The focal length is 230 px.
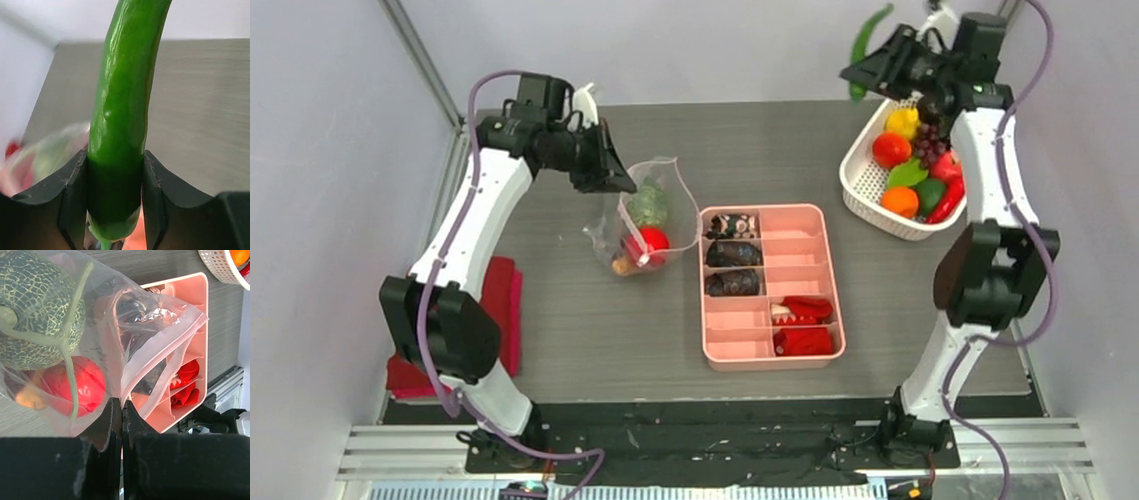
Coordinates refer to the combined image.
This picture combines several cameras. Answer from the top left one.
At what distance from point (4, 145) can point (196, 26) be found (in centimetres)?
81.5

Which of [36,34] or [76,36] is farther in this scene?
[36,34]

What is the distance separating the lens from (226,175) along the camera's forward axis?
15.63 inches

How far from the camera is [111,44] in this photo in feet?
0.35

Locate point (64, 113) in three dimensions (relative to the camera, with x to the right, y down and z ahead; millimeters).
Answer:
(-197, -39, 753)

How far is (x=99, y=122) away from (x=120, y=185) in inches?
1.33

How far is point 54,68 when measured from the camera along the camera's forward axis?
875 millimetres

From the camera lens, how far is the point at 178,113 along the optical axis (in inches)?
19.26

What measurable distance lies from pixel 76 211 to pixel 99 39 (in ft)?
2.35

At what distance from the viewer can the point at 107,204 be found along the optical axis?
0.12 meters

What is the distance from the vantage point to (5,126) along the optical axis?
0.90 m

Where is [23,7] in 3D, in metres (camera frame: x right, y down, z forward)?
(-0.323, -0.374, 0.728)

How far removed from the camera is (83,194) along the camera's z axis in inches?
4.36

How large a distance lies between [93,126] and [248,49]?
42.4 centimetres

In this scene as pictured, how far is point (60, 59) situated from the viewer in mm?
864

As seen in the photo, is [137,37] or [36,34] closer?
[137,37]

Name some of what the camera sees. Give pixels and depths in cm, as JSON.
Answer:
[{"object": "green pepper", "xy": [122, 90], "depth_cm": 10.7}]

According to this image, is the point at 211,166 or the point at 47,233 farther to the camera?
the point at 211,166
